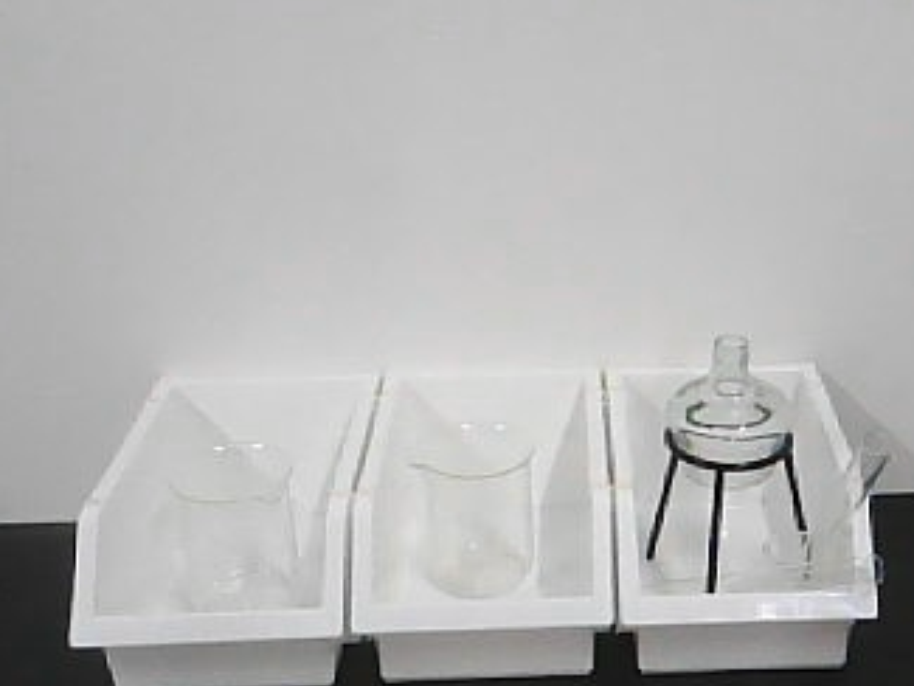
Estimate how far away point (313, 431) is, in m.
0.99
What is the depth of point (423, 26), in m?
0.90
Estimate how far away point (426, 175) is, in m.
0.94
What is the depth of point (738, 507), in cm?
102.5
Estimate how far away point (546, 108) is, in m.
0.92
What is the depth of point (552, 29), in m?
0.90
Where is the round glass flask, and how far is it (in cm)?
(732, 431), 89.9 cm
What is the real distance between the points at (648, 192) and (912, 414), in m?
0.26
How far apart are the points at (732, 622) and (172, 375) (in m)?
0.44
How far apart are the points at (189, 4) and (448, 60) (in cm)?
16.7
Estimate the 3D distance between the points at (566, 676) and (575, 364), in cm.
24.6
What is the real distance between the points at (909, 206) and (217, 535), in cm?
53.7
